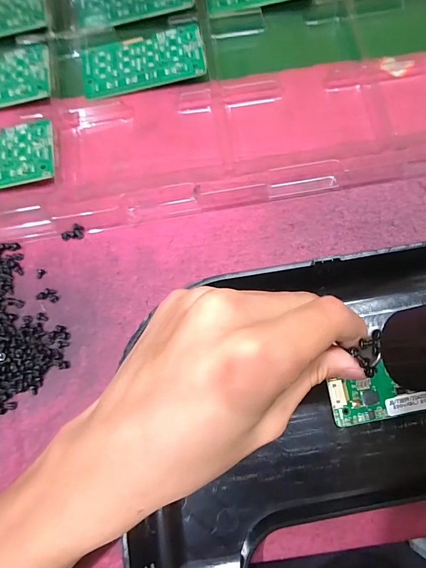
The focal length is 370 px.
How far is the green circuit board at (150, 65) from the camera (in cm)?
28.7
